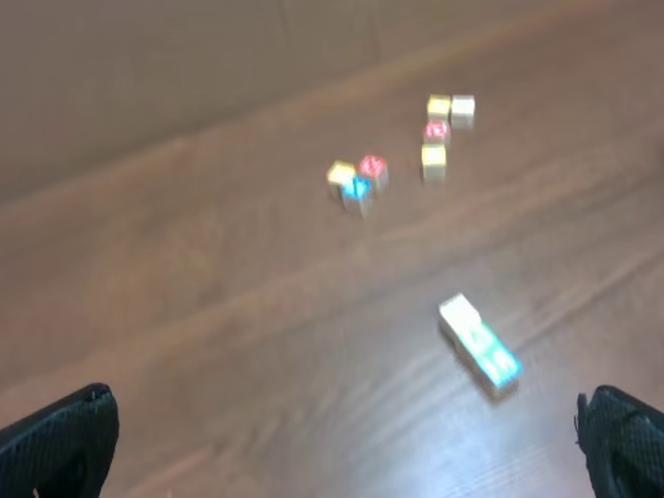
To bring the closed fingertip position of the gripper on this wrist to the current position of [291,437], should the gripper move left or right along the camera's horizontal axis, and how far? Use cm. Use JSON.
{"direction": "left", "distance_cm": 4.0}

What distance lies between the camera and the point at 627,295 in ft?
1.47

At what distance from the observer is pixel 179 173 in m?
0.71

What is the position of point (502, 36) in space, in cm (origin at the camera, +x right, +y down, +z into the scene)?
(30.1, -37.4, 78.0)

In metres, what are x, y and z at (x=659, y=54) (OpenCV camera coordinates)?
(0.501, -0.298, 0.669)

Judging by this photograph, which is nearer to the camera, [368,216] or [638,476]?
[638,476]

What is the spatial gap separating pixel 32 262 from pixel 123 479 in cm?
37.6

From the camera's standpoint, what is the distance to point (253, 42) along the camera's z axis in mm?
714

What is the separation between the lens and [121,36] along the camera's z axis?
25.84 inches

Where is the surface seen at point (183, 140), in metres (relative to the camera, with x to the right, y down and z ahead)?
(-0.251, -0.184, 0.767)

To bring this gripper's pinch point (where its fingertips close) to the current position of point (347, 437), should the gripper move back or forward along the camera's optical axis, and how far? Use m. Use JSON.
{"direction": "forward", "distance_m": 0.323}

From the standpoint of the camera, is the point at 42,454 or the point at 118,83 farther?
the point at 118,83

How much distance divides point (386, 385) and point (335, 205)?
257 mm

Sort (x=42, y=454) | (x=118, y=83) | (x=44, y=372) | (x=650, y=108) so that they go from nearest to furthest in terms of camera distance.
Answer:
(x=42, y=454)
(x=44, y=372)
(x=650, y=108)
(x=118, y=83)

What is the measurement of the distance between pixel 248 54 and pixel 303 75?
101 mm

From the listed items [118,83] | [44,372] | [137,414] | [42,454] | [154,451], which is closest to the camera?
[42,454]

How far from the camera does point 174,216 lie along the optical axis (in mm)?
654

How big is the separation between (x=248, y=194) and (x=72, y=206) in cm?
29.5

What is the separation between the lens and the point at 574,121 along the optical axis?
2.021 ft

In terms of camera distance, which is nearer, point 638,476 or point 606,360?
point 638,476

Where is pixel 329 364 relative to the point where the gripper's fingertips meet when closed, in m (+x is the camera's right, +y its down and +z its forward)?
(-0.003, 0.086, 0.371)

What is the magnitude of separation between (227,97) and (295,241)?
338 millimetres

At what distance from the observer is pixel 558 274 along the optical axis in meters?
0.48

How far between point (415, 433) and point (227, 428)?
0.18m

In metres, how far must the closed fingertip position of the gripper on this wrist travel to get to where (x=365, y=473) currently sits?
0.35

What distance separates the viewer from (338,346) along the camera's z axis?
47.7 cm

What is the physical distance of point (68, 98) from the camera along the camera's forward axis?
696 mm
